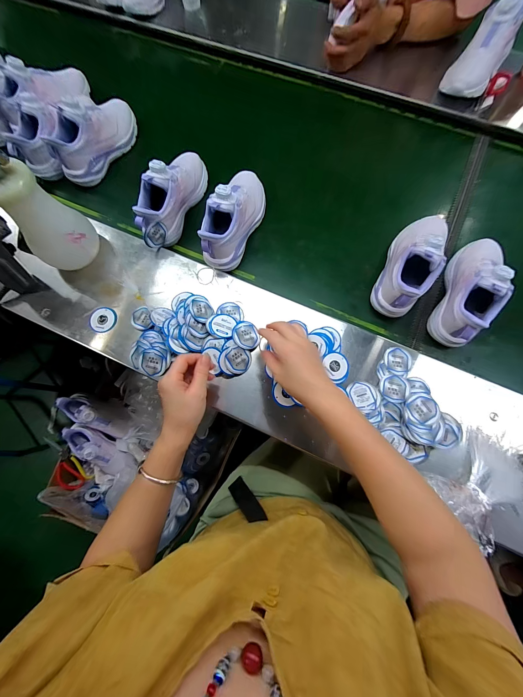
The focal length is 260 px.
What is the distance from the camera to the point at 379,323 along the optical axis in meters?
0.501

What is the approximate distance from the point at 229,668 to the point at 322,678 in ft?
0.216

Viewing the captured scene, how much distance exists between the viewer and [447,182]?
56.7 cm

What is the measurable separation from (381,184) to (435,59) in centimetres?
38.6

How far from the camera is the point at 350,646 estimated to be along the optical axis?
19.3 cm

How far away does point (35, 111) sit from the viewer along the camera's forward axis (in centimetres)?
50.9

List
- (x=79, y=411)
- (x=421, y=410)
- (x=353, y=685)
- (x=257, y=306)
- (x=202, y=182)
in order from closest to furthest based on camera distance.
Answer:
(x=353, y=685), (x=421, y=410), (x=257, y=306), (x=202, y=182), (x=79, y=411)

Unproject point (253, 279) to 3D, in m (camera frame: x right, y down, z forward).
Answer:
(-0.015, -0.138, 0.521)

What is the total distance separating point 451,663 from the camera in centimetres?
18.2

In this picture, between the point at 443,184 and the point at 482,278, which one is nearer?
the point at 482,278

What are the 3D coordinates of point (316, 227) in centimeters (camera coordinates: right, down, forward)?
(11.3, -24.9, 53.6)

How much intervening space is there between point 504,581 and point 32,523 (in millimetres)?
1974

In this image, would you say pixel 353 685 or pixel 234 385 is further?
pixel 234 385

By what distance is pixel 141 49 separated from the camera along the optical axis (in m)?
0.715

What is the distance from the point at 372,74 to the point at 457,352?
72.4 centimetres

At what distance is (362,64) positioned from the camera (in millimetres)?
628

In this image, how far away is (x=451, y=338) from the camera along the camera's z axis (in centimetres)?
45.0

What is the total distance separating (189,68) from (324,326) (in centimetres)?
73.8

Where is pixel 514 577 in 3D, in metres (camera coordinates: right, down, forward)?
(0.910, 0.826, 0.937)

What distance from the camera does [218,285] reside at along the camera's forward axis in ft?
1.629

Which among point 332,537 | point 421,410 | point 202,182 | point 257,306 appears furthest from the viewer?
point 202,182

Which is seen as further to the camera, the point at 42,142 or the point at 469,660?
the point at 42,142

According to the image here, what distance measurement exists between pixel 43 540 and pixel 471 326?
6.087ft
